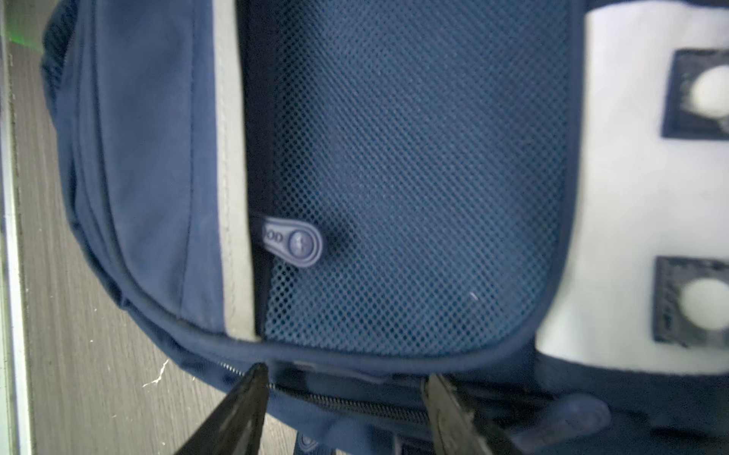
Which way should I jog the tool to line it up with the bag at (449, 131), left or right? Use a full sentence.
In the photo, the bag at (449, 131) is found to the right of the gripper.
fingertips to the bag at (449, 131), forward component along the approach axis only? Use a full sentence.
Along the gripper's pointing direction, the bag at (449, 131) lies ahead of the fingertips by 1.5 cm.
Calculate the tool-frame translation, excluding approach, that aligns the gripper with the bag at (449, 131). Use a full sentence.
To line the gripper up with the bag at (449, 131) in its own frame, it should move 2.9 cm right and 7.8 cm up.
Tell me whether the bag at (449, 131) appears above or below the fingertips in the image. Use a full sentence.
The bag at (449, 131) appears above the fingertips in the image.
